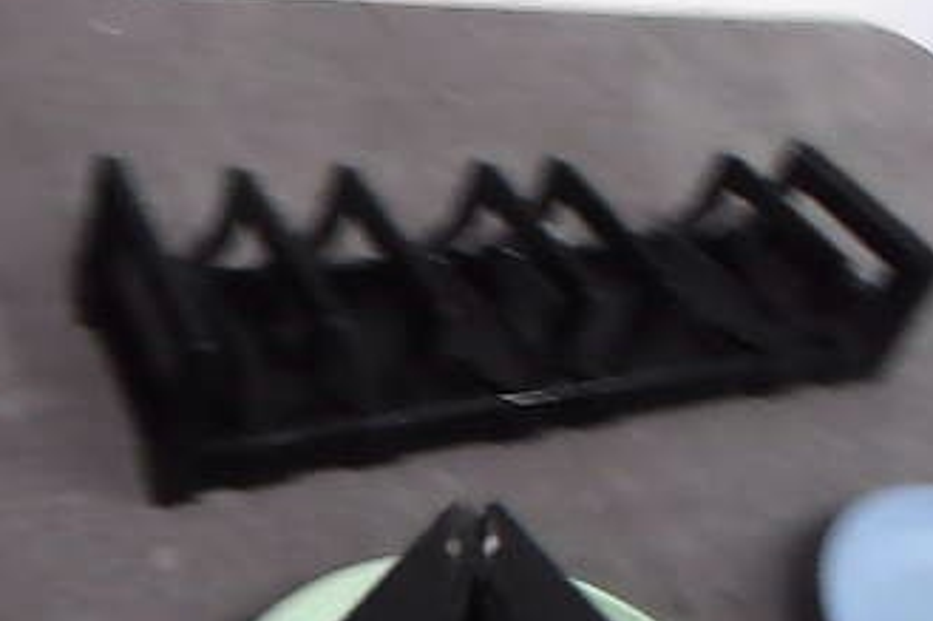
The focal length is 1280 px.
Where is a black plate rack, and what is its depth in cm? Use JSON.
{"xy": [327, 350], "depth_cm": 47.4}
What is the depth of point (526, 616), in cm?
10.4
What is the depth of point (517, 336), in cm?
57.6
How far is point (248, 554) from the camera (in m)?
0.467
